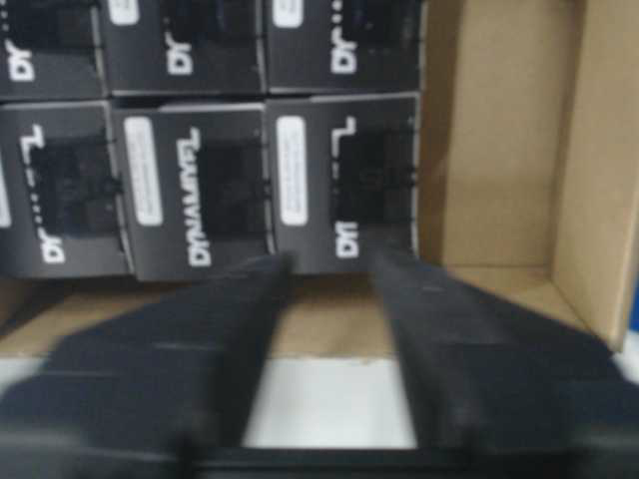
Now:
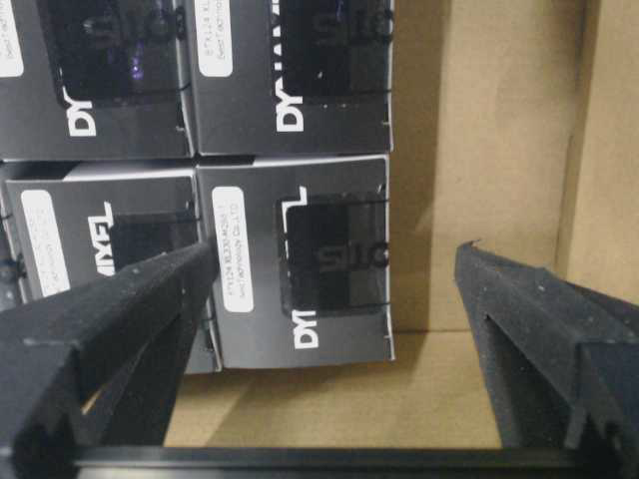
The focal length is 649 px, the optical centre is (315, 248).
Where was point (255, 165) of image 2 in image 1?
[313, 100]
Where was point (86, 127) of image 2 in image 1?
[182, 66]
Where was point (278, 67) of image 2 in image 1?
[335, 19]
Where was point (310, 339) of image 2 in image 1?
[350, 248]
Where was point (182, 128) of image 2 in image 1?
[257, 68]
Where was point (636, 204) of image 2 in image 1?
[616, 137]
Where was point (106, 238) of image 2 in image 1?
[191, 159]
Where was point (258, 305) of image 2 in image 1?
[310, 219]
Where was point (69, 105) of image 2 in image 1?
[169, 47]
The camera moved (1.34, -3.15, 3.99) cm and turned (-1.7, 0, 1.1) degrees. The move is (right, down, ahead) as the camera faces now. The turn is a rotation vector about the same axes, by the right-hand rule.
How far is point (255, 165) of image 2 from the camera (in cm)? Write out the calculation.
Match in image 1: (313, 100)
Lens distortion: small
Without the rotation = (313, 100) rotated by (1.7, 0, -1.1) degrees = (310, 80)
Parallax in y = 80 - 165 = -85 px
Pixels from centre = 80 - 248 = -168 px
Depth = (focal length · move down - pixels from centre · move ahead) / parallax = (649 · (-3.15) - (-168) · 3.99) / (-85) = (-2044.35 - (-670.32)) / (-85) = -1374.03 / (-85) = 16.2 cm
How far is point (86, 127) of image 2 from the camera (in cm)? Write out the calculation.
Match in image 1: (182, 66)
Lens distortion: small
Without the rotation = (182, 66) rotated by (1.7, 0, -1.1) degrees = (177, 48)
Parallax in x = 177 - 86 = 91 px
Pixels from centre = 177 - 315 = -138 px
Depth = (focal length · move right - pixels from centre · move ahead) / parallax = (649 · 1.34 - (-138) · 3.99) / 91 = (869.66 - (-550.62)) / 91 = 1420.28 / 91 = 15.6 cm
